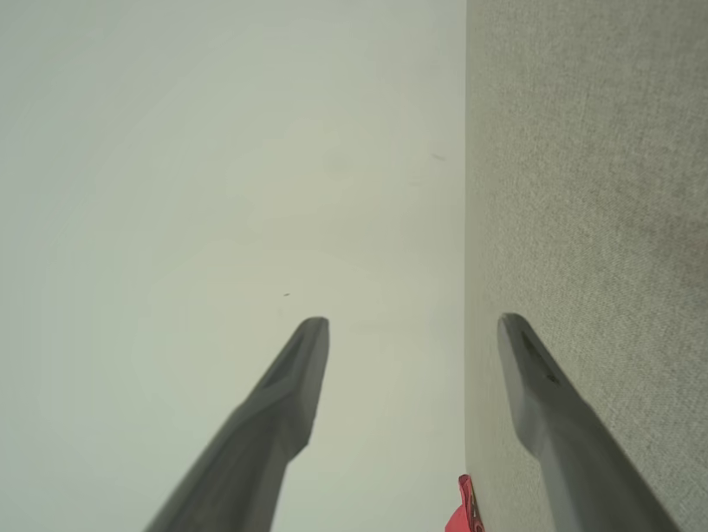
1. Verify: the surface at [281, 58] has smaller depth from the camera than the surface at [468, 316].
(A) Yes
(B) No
B
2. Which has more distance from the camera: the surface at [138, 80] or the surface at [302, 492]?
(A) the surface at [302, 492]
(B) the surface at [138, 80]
A
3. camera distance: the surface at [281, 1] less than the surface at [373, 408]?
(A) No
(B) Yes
B
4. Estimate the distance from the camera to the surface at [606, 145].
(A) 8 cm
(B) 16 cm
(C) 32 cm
B
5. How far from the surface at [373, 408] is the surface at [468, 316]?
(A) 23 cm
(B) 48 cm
B
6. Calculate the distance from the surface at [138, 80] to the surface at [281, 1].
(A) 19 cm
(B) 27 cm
A
